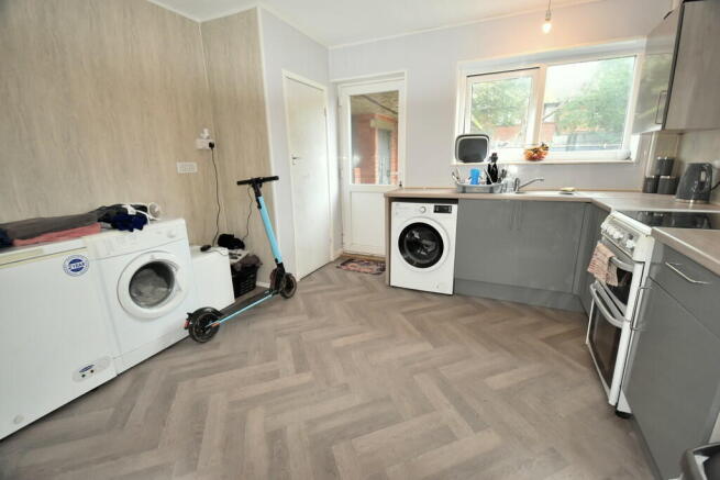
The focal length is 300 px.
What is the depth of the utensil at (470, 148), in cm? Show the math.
Edges: (454, 148), (489, 148)
Real size ≈ 36.1 cm
Size in pixels = 489 - 454 = 35 px
Distance from the camera = focal length · real size / size in pixels = 300 · 36.1 / 35 = 309.4 cm
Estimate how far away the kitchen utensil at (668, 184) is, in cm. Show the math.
Edges: (657, 185), (677, 185)
Real size ≈ 16.7 cm
Size in pixels = 677 - 657 = 20 px
Distance from the camera = focal length · real size / size in pixels = 300 · 16.7 / 20 = 250.5 cm
